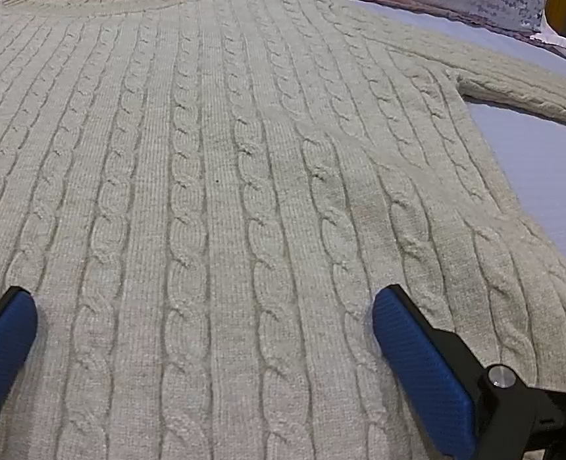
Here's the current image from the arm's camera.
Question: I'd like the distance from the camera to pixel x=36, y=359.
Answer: approximately 3.4 in

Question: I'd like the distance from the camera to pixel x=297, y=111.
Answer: approximately 7.1 in

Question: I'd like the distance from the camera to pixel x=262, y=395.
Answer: approximately 3.8 in

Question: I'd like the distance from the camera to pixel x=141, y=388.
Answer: approximately 3.6 in

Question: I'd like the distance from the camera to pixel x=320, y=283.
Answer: approximately 4.8 in

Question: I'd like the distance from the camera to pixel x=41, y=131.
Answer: approximately 5.8 in

